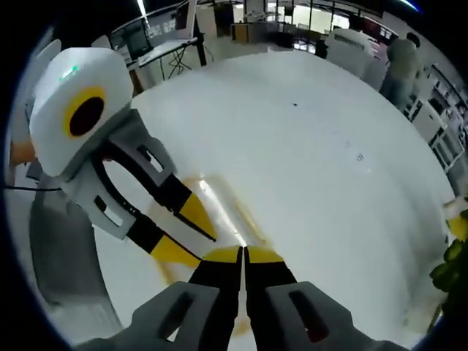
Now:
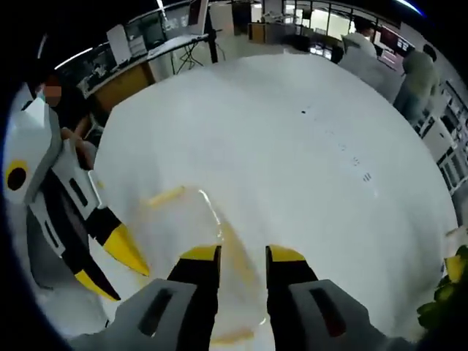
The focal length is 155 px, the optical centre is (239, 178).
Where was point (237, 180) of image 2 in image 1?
[241, 170]
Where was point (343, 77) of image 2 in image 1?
[329, 69]
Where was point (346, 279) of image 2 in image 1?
[354, 252]
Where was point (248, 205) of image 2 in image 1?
[254, 191]
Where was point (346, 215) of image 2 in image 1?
[345, 193]
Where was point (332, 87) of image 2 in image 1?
[319, 80]
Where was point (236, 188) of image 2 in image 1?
[241, 177]
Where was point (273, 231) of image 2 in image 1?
[280, 212]
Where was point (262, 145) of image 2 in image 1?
[261, 137]
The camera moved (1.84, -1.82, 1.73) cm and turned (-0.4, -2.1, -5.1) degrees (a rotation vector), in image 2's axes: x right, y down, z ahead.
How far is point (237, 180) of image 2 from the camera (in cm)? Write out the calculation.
Same point in image 1: (241, 170)
Lens distortion: small
Without the rotation = (241, 170) rotated by (0.4, 2.1, 5.1) degrees = (247, 169)
Parallax in y = 169 - 180 = -11 px
Pixels from centre = 169 - 178 = -9 px
Depth = (focal length · move down - pixels from centre · move ahead) / parallax = (155 · (-1.82) - (-9) · 1.73) / (-11) = (-282.1 - (-15.57)) / (-11) = -266.53 / (-11) = 24.2 cm
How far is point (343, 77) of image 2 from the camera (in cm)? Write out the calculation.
Same point in image 1: (329, 69)
Lens distortion: too large to triangulate
Estimated depth ≈ 49.0 cm
